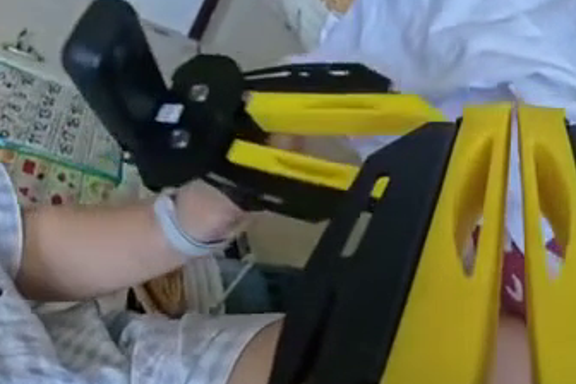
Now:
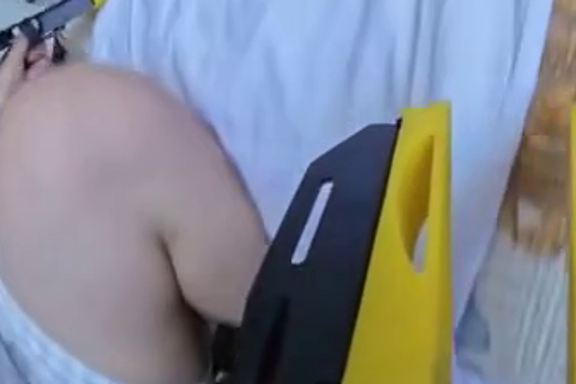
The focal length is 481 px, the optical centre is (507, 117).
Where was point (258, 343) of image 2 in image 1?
on the gripper
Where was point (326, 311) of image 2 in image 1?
on the gripper
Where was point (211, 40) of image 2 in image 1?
hidden
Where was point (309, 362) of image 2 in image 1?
on the gripper
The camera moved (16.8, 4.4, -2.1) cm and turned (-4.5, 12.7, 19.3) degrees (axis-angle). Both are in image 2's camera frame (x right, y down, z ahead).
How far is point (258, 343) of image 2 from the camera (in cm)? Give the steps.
Same point in image 1: it moves with the camera, so can't triangulate
Depth ≈ 6.5 cm
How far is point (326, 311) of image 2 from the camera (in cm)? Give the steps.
Same point in image 1: it moves with the camera, so can't triangulate
Depth ≈ 6.9 cm
